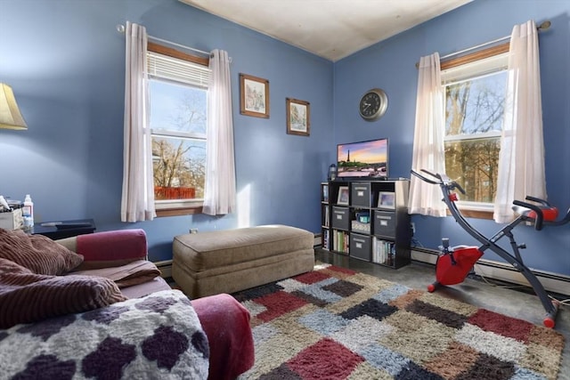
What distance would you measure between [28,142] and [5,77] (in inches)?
19.4

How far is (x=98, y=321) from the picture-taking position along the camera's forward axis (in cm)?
62

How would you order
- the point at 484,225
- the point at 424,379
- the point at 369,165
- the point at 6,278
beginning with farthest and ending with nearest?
the point at 369,165 > the point at 484,225 > the point at 424,379 > the point at 6,278

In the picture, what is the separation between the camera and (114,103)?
2.54 metres

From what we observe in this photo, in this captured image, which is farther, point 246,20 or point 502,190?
point 246,20

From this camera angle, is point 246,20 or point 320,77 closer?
point 246,20

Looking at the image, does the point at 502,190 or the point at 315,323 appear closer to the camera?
the point at 315,323

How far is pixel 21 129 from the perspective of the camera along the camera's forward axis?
6.53ft

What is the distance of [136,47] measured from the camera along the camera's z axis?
2545mm

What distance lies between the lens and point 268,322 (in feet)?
6.34

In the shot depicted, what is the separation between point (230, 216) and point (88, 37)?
2134mm

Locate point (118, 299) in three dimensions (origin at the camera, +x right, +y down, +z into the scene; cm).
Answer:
(-44, 29, 73)

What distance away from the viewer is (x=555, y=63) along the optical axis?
2.43 metres

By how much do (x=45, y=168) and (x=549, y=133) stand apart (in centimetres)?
428

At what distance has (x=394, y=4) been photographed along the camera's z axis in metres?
2.95

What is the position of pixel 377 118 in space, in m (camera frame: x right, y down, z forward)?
(1.25, -0.96, 3.76)

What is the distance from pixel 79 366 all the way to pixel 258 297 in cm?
190

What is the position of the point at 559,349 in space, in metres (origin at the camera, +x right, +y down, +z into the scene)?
(1.59, 0.92, 1.61)

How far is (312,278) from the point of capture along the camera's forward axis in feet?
9.09

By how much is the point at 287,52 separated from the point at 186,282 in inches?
124

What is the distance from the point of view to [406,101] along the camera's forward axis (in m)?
3.46

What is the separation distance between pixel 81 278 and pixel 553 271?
3403 millimetres

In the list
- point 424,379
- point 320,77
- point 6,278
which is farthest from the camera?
point 320,77
